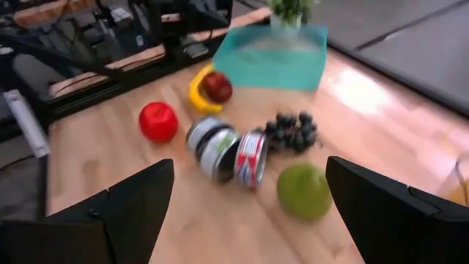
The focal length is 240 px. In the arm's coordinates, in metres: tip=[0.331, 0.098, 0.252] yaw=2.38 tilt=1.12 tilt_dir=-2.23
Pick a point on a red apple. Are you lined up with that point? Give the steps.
Red apple: at (158, 120)
Where the gripper would land if lowered straight down: below the image
Gap right in the image ≈ -0.192 m
Gap up in the image ≈ 0.254 m
Image right, in the arm's axes = (cos(yaw), sin(yaw)) = (cos(2.38), sin(2.38)) = (-0.724, 0.690)
Image up, in the arm's axes = (-sin(yaw), cos(yaw)) = (-0.690, -0.724)
Move = gap right × image right + gap up × image up = -0.192 × (-0.724, 0.690) + 0.254 × (-0.690, -0.724) = (-0.036, -0.316) m
Goal = tip + move = (0.331, 0.098) + (-0.036, -0.316) = (0.295, -0.218) m
Distance to move = √((-0.036)² + (-0.316)²) = 0.318 m
Lined up (within 0.02 m)? 0.318 ≥ 0.02, so no
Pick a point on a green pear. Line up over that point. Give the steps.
Green pear: at (304, 192)
Where the gripper would land if lowered straight down: below the image
Gap right in the image ≈ 0.042 m
Gap up in the image ≈ 0.090 m
Image right, in the arm's axes = (cos(yaw), sin(yaw)) = (cos(2.38), sin(2.38)) = (-0.724, 0.690)
Image up, in the arm's axes = (-sin(yaw), cos(yaw)) = (-0.690, -0.724)
Move = gap right × image right + gap up × image up = 0.042 × (-0.724, 0.690) + 0.090 × (-0.690, -0.724) = (-0.093, -0.036) m
Goal = tip + move = (0.331, 0.098) + (-0.093, -0.036) = (0.238, 0.062) m
Distance to move = √((-0.093)² + (-0.036)²) = 0.100 m
Lined up before moving (within 0.02 m)? 0.100 ≥ 0.02, so no
